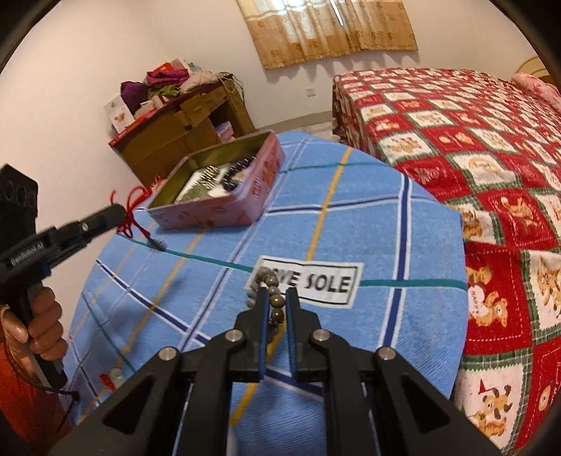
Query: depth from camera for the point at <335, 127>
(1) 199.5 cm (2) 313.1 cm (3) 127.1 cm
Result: 3
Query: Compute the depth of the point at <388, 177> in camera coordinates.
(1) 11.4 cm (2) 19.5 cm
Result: 2
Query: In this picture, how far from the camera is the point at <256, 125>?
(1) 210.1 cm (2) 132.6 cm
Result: 1
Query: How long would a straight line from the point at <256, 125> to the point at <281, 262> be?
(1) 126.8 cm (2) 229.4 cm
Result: 2
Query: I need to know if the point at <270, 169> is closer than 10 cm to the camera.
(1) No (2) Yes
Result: 1
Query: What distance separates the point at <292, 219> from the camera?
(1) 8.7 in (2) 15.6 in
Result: 1
